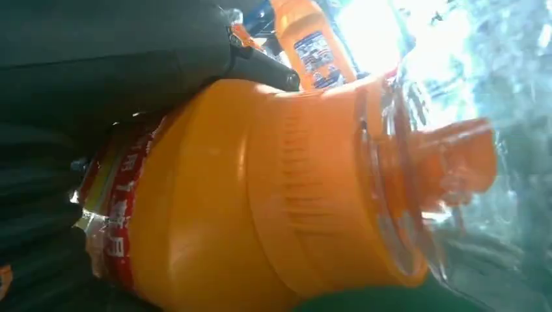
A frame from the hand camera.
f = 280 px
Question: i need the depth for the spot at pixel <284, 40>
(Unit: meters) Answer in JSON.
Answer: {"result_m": 0.425}

